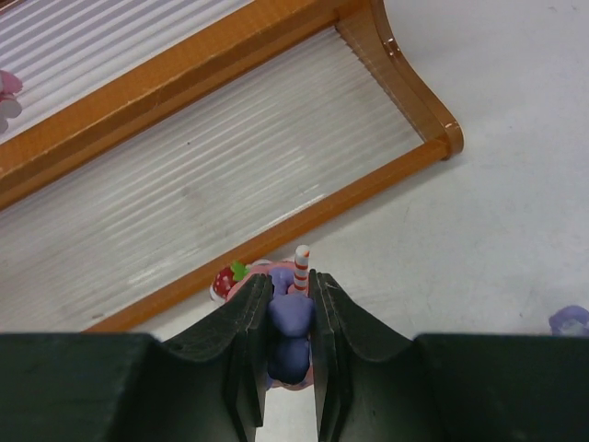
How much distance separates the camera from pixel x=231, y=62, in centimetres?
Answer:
Approximately 16.3 cm.
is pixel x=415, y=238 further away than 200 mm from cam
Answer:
Yes.
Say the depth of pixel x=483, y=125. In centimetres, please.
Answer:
Approximately 28.8 cm.
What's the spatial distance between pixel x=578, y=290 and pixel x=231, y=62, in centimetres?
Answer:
Approximately 25.7 cm.
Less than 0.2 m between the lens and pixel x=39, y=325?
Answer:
No.
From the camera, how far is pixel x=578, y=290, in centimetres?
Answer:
Approximately 23.6 cm.
